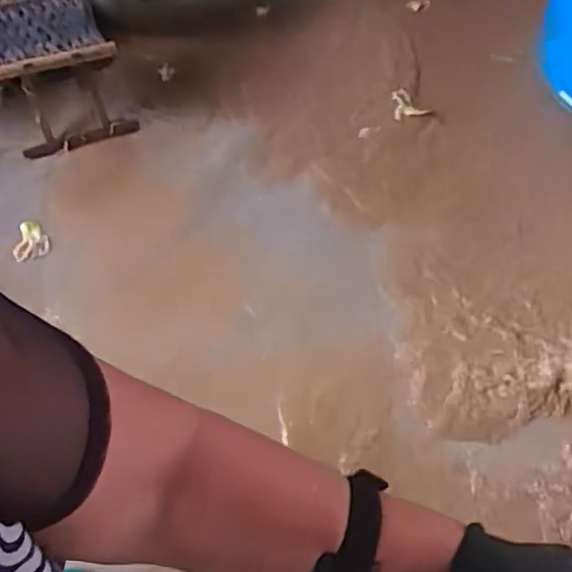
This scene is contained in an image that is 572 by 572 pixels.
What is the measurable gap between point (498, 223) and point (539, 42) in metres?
0.532

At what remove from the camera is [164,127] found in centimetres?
160.5

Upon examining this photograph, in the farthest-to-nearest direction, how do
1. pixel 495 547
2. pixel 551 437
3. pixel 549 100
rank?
pixel 549 100, pixel 551 437, pixel 495 547

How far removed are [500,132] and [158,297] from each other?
90.9 centimetres

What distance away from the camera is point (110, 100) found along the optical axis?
1.607 m

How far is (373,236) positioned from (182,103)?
0.628m

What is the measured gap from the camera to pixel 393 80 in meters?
1.580

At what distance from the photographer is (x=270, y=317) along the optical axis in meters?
1.371

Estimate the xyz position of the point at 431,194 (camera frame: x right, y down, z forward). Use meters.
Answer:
(0.339, -0.213, 1.448)

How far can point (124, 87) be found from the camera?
1.629 metres

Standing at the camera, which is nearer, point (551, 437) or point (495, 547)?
point (495, 547)

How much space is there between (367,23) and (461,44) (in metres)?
0.254

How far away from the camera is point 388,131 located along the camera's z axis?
5.014ft

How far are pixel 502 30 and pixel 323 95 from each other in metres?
0.527

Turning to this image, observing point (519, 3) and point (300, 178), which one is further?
point (519, 3)

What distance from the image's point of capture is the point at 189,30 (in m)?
1.634

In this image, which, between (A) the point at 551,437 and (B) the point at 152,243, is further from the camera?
(B) the point at 152,243

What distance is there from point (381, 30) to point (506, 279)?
77.3 centimetres

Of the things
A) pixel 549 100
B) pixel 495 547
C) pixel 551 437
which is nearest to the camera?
pixel 495 547

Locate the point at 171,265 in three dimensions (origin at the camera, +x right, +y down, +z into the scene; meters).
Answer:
(-0.258, -0.046, 1.424)

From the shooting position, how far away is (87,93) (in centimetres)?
158.7

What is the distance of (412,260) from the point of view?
1.388 metres

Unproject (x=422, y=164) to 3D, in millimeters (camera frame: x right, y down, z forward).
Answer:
(326, -289, 1488)
